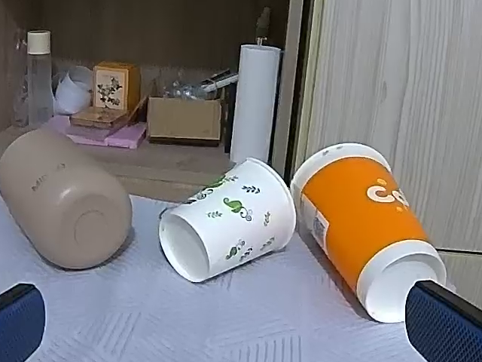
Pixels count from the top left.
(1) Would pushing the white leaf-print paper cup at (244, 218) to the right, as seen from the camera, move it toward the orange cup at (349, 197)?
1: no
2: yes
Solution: 2
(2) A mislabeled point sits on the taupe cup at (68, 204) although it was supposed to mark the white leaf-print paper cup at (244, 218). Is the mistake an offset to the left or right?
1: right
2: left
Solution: 2
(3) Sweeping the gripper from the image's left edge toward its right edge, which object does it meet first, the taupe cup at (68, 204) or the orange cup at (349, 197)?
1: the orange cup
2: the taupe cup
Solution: 2
